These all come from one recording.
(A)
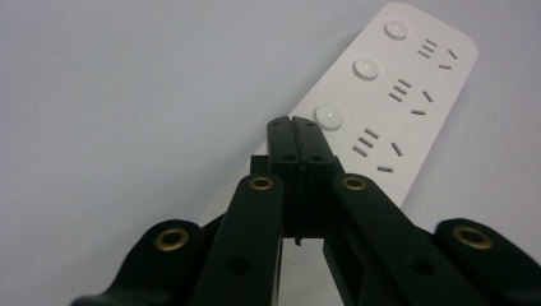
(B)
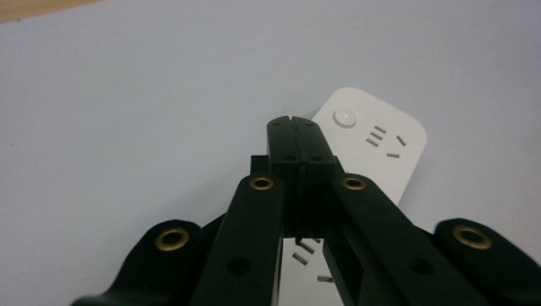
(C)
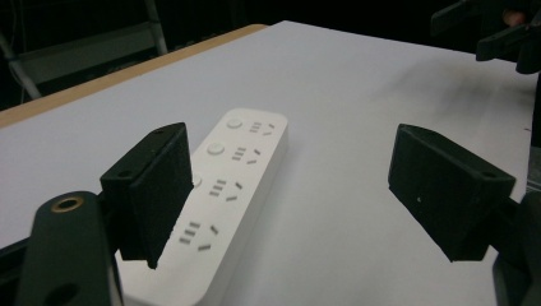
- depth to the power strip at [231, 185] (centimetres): 21.6
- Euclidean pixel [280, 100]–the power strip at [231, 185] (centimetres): 19.6
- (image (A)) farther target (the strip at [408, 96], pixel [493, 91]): pixel [493, 91]
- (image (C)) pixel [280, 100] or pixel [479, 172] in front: pixel [479, 172]
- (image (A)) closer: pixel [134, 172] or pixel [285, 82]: pixel [134, 172]
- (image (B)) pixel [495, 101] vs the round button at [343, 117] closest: round button at [343, 117]
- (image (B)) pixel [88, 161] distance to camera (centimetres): 18.5
